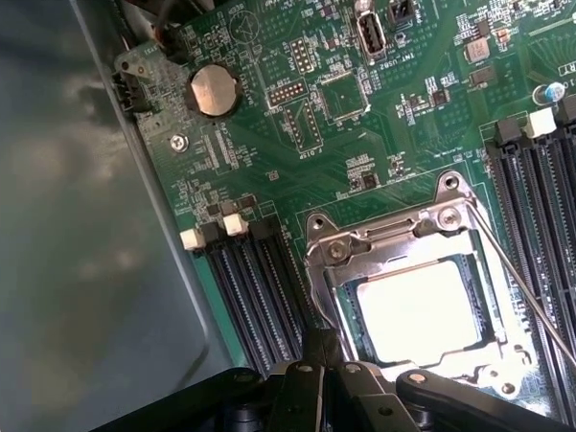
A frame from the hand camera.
The z-distance from the camera to the cpu @ 421,312 is 15.5 centimetres.
The Euclidean distance from pixel 503,351 to pixel 147,23 measures 21.7 centimetres.
The distance from the cpu @ 421,312 to pixel 542,248 is 5.4 centimetres.
From the lens, pixel 361,311 is about 16.1 centimetres away.
Relative to the camera, pixel 12,145 sits at a depth of 11.2 centimetres.
